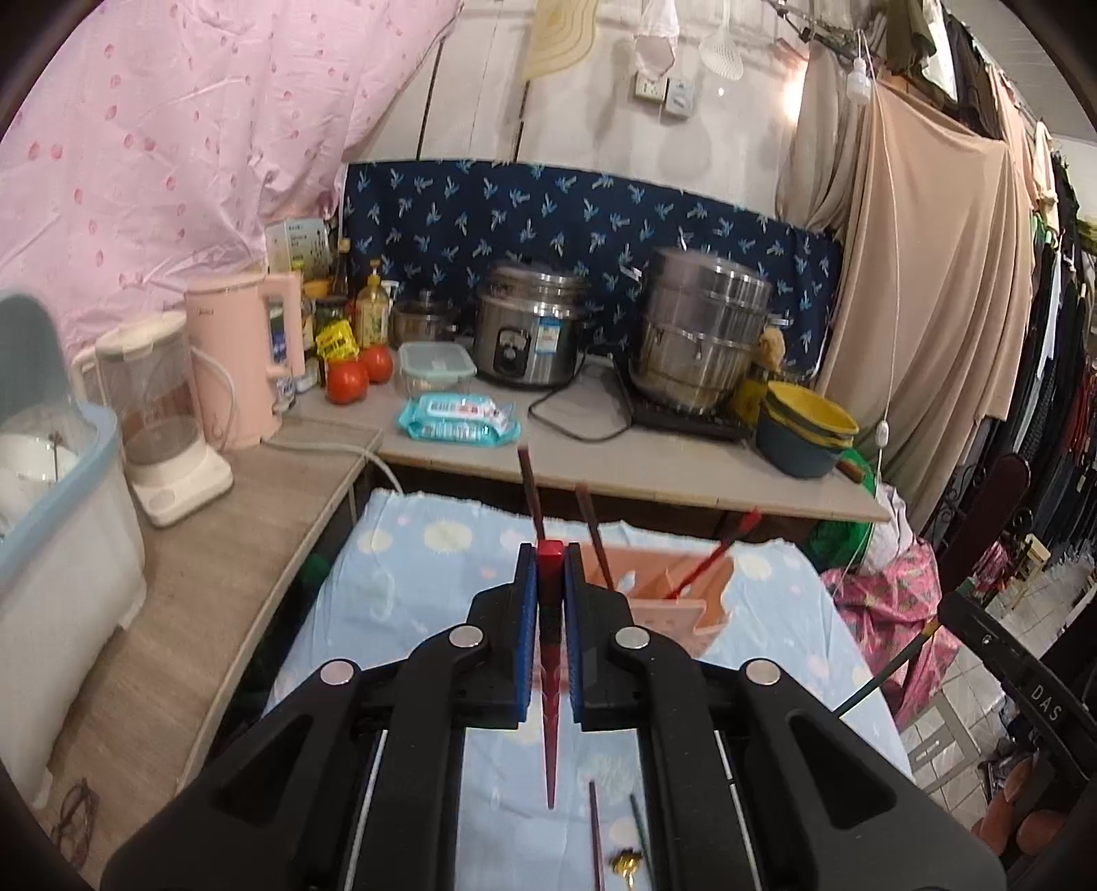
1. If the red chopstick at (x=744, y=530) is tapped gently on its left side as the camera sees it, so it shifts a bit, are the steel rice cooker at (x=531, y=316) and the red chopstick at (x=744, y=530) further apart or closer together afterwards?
further apart
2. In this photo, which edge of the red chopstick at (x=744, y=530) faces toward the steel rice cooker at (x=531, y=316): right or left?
left
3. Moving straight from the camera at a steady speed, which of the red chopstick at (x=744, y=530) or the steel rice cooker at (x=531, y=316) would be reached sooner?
the red chopstick
